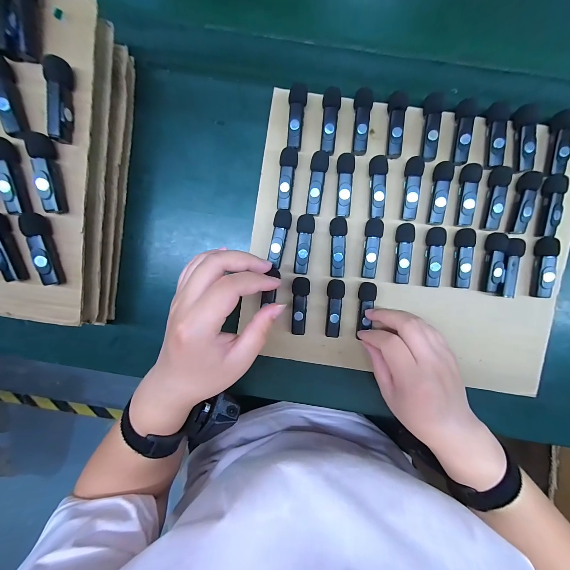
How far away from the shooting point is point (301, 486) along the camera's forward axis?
214 millimetres

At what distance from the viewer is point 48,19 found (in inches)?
8.56

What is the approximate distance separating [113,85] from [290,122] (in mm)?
178

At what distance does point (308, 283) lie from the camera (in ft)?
0.937

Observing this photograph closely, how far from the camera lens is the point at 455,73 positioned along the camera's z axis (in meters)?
0.284

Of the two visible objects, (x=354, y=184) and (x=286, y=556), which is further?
(x=354, y=184)

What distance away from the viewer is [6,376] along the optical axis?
40.31 inches

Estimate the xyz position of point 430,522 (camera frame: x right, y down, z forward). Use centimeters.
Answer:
(11.8, 19.2, 20.6)

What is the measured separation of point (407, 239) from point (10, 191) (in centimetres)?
37.8

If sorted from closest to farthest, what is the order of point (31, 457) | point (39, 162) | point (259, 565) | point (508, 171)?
point (259, 565) → point (39, 162) → point (508, 171) → point (31, 457)

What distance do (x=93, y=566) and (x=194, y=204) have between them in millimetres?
315

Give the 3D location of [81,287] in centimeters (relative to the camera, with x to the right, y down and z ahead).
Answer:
(-19.9, 0.3, 24.9)

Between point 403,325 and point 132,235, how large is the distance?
1.020 feet

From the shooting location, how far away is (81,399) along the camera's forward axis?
112.4 cm

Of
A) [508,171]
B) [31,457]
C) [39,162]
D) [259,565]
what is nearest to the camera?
[259,565]

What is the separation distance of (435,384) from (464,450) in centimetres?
7.2

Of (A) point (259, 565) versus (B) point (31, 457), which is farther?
(B) point (31, 457)

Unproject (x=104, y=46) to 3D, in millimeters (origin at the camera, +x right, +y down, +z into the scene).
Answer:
(-167, -221, 236)

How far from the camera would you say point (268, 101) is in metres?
0.280

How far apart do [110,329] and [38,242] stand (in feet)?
0.396

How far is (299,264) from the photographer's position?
0.927 ft

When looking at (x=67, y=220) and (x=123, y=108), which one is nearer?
(x=67, y=220)

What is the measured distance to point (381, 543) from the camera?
7.37 inches
